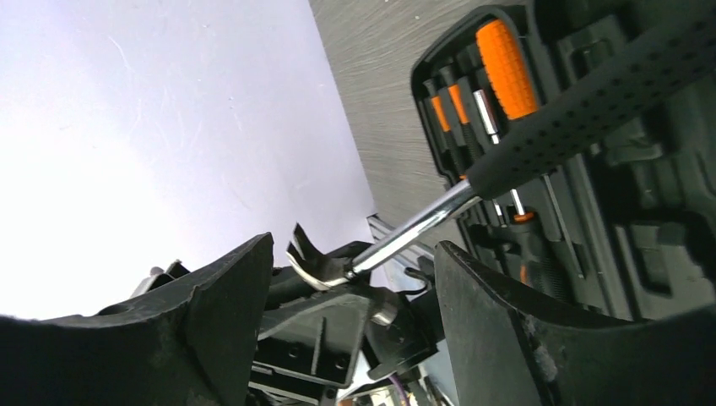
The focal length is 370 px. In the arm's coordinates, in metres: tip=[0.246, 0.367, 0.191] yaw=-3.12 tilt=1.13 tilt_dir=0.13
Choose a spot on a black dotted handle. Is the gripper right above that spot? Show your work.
Black dotted handle: at (667, 58)
Going straight down, the gripper lands at: (408, 222)
Error right in the image ≈ 0.026 m
Error up in the image ≈ 0.080 m
Image right, in the arm's axes = (cos(yaw), sin(yaw)) = (cos(-3.12), sin(-3.12)) = (-1.000, -0.022)
Image up, in the arm's axes = (-sin(yaw), cos(yaw)) = (0.022, -1.000)
Move = error right * image right + error up * image up = 0.026 * (-1.000, -0.022) + 0.080 * (0.022, -1.000) = (-0.024, -0.081) m
New position = tip + move = (0.246, 0.367) + (-0.024, -0.081) = (0.222, 0.286) m
Distance to move = sqrt((-0.024)^2 + (-0.081)^2) = 0.084 m
Lined up (within 0.02 m)? 0.084 >= 0.02, so no
